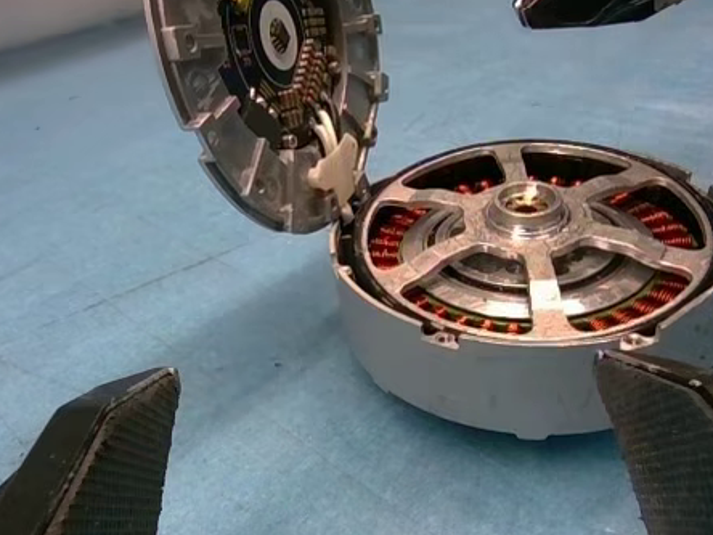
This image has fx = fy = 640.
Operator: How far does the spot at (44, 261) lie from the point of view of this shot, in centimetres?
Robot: roughly 22.1 cm
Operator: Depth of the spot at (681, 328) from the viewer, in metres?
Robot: roughly 0.123 m
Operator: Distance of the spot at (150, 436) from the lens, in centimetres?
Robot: roughly 8.8 cm
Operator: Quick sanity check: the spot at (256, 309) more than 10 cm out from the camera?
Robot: yes
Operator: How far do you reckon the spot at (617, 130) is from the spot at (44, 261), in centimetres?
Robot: roughly 23.0 cm
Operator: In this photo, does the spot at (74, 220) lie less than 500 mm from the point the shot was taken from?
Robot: yes
